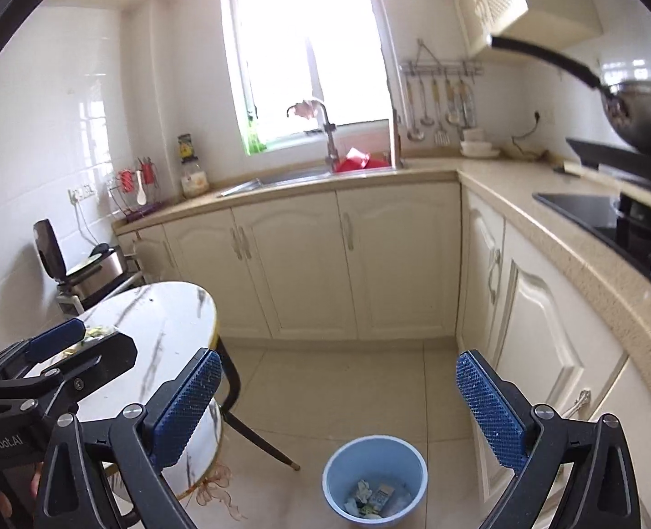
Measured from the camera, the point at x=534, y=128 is 978 millimeters away.
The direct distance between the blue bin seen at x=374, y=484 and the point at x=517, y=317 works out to 608 millimeters.
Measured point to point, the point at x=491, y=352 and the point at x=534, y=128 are 1155 millimeters apart.
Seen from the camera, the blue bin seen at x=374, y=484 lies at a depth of 617 millimeters.
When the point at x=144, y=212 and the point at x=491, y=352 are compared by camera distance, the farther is the point at x=144, y=212.
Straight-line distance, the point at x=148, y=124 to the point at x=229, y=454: 1738 millimeters.
